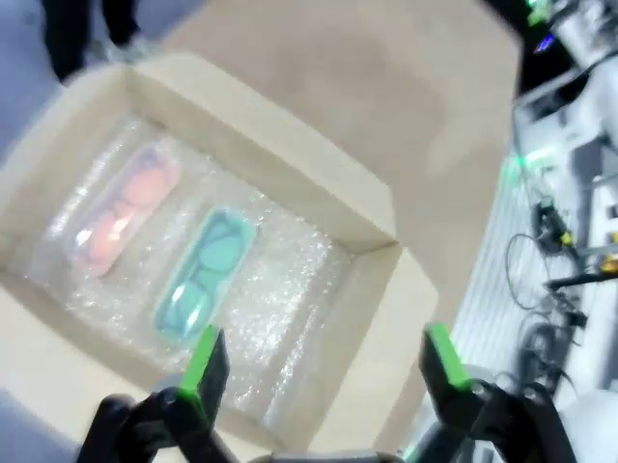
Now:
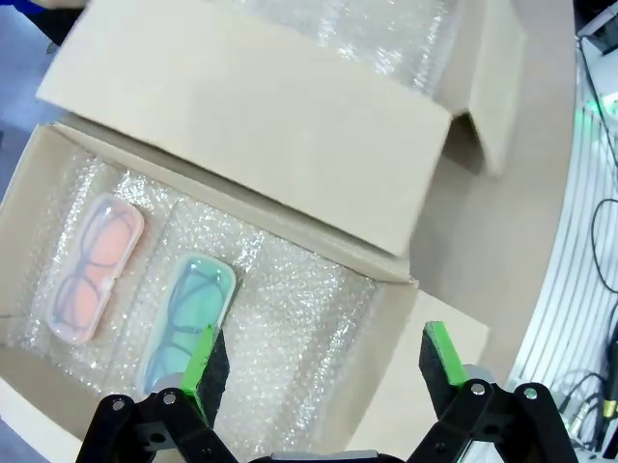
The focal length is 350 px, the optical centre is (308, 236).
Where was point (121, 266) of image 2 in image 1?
[152, 208]
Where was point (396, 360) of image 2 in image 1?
[385, 291]
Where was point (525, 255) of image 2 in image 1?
[458, 253]
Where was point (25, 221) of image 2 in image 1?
[74, 147]
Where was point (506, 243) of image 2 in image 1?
[445, 242]
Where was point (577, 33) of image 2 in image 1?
[516, 103]
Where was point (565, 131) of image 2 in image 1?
[494, 172]
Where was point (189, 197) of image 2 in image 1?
[223, 163]
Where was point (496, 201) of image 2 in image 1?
[440, 211]
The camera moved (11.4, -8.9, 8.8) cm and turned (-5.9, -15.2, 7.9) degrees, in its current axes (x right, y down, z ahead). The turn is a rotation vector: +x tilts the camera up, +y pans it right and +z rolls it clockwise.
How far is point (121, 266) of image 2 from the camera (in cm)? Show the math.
Match in image 1: (152, 208)
Lens distortion: too large to triangulate
Depth by eye ≈ 33.4 cm
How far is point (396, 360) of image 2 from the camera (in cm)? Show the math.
Match in image 1: (385, 291)
Lens distortion: too large to triangulate
Depth by eye ≈ 24.5 cm
